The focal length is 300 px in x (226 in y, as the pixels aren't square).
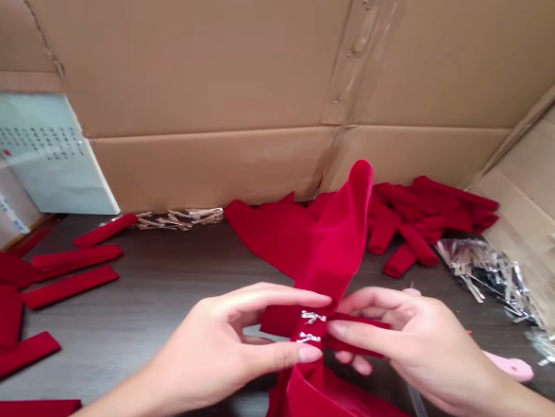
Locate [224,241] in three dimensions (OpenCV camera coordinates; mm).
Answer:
(-79, 67, 442)

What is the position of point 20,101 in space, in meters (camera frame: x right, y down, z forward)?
(-0.315, -0.173, 0.363)

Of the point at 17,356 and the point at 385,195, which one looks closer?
the point at 17,356

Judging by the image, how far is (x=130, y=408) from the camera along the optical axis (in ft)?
0.444

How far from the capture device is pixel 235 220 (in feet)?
1.609

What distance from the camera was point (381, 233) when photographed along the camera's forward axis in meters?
0.479

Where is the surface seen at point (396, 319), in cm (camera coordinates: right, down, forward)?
(9.0, 11.3, 23.3)

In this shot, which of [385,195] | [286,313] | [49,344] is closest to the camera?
[286,313]

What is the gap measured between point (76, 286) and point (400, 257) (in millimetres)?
418

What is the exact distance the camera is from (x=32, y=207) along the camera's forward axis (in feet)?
1.532

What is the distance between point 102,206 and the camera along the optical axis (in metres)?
0.477

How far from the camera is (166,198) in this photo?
491mm

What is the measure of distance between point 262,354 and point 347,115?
432 millimetres

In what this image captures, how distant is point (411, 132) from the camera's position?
52.3 cm

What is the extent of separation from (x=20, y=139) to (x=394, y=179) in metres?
0.577

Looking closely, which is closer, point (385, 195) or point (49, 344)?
point (49, 344)

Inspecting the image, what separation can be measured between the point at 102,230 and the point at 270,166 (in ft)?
0.950

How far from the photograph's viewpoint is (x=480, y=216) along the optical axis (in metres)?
0.505

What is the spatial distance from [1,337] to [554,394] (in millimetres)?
506

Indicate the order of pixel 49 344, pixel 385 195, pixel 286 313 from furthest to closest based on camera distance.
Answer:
pixel 385 195 > pixel 49 344 > pixel 286 313

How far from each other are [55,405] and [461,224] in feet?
1.865

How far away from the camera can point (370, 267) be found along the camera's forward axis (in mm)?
422
